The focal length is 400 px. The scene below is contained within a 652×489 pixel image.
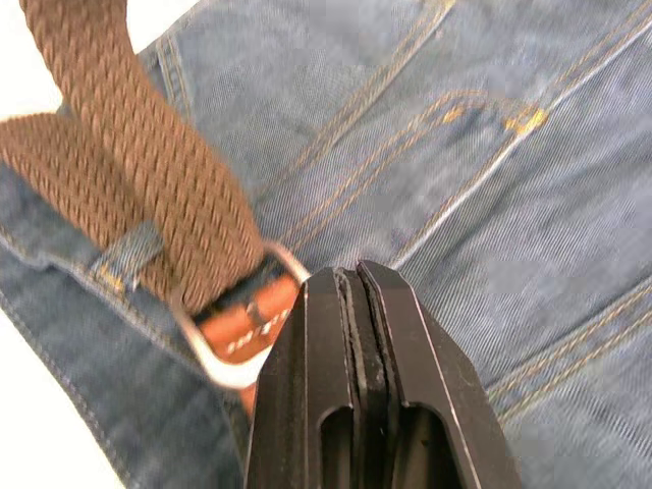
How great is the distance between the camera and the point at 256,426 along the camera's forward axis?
0.056 meters

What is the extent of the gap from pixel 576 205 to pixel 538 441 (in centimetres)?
8.8

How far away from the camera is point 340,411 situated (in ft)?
0.177

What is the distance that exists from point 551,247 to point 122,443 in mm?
164

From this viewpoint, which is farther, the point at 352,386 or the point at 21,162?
the point at 21,162

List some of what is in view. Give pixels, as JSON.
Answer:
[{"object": "braided belt", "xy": [143, 163]}]

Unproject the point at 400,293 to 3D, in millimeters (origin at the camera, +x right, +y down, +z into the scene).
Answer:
(14, 9, 74)

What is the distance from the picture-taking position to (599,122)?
17.2cm

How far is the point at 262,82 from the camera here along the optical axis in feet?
0.745

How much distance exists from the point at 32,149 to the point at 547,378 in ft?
0.657

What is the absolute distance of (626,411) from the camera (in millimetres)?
121

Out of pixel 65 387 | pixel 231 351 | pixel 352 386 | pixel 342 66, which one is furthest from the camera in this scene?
pixel 342 66

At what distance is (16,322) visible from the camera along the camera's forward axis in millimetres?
164

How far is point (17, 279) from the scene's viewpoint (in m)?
0.172

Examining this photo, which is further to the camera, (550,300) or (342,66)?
(342,66)

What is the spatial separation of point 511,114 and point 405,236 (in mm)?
80

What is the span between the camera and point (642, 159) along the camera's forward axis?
0.161 m

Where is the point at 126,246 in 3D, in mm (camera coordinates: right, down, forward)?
(-70, 1, 142)
